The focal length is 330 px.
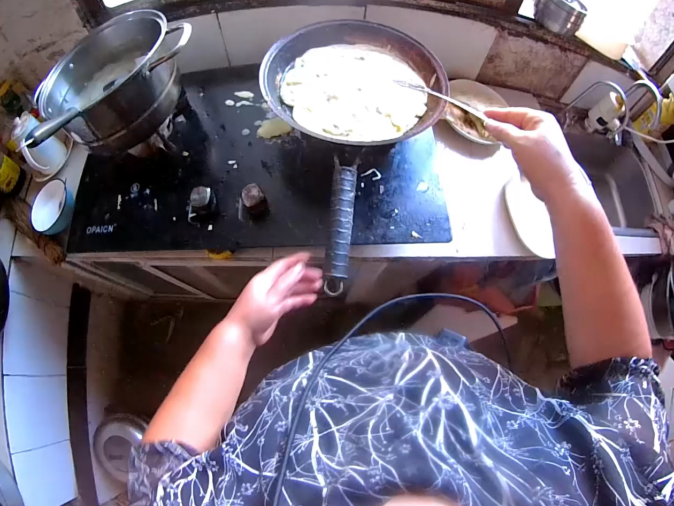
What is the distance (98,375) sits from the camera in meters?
0.958

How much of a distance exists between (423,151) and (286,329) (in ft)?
2.409

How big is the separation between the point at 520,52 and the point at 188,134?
0.835 metres

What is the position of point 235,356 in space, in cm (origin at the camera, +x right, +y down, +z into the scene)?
(-12.1, 12.4, 36.9)

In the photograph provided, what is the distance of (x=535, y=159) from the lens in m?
0.258

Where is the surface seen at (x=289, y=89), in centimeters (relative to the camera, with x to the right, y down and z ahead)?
(-7.8, -27.0, 49.3)

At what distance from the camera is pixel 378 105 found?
1.607 feet

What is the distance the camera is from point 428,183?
56.5 centimetres

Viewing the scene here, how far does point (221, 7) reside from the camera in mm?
553

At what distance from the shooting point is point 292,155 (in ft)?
1.855

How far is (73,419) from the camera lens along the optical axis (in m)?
0.819

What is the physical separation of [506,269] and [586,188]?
0.638m

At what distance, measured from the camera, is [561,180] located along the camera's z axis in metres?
0.239

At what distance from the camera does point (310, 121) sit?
1.568 ft

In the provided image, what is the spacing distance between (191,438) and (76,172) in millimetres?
622

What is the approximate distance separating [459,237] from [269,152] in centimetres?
40.5

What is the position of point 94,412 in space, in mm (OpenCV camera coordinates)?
(-922, 613, 893)

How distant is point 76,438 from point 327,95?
1.410 meters
